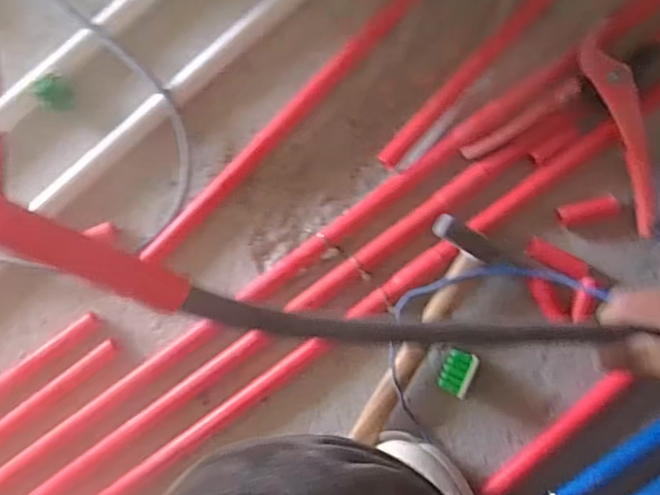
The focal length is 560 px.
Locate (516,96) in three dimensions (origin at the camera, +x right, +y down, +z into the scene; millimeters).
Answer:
(185, -150, 559)

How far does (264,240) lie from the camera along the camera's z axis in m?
0.62

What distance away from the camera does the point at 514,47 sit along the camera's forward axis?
1.918 feet

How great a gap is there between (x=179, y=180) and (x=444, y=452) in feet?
1.32

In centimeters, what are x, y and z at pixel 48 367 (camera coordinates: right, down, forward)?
(-30.8, 13.2, 61.7)

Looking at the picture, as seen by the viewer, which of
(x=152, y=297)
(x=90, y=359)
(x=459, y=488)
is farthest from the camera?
(x=90, y=359)

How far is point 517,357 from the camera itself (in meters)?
0.57

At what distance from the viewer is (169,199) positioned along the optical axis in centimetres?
62.5

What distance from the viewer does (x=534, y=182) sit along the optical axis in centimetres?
57.6

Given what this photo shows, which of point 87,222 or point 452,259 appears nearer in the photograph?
point 452,259

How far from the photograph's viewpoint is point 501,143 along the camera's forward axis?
56.7 centimetres

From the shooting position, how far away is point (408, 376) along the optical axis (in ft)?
1.85

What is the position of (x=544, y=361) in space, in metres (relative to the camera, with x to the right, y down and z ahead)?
(0.220, 0.117, 0.576)

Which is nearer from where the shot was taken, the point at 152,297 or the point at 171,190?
the point at 152,297

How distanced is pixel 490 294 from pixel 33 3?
609mm

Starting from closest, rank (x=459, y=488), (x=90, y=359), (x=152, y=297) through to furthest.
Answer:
(x=152, y=297) → (x=459, y=488) → (x=90, y=359)

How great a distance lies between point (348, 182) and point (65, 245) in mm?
411

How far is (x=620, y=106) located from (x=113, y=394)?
0.59 meters

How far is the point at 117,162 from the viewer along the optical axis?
61.5 cm

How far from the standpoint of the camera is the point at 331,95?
62.0 centimetres

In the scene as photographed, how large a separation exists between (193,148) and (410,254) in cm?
26.0

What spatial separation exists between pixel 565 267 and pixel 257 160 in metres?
0.34

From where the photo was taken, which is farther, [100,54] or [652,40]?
[100,54]
